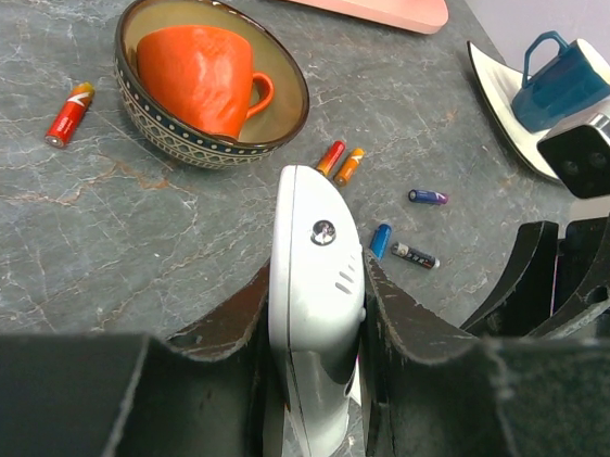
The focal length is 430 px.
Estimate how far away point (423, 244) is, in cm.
35.7
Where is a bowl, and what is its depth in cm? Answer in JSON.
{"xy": [270, 129], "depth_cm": 27.2}
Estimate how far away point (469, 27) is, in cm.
69.9
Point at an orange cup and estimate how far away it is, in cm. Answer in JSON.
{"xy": [195, 68], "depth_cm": 22.2}
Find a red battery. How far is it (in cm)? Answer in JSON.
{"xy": [70, 117], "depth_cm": 22.8}
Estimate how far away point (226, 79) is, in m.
0.230
